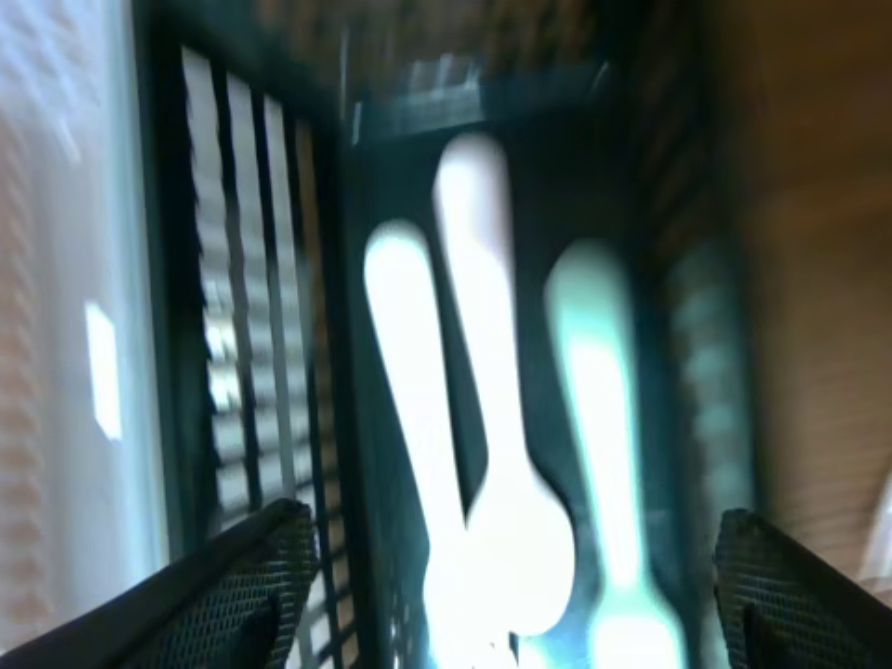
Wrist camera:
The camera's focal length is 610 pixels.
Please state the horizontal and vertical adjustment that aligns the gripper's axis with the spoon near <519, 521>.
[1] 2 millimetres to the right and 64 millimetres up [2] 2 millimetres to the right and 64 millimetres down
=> 2
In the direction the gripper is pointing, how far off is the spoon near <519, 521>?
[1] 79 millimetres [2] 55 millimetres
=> 1
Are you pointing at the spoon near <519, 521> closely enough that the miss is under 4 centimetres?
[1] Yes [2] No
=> 2
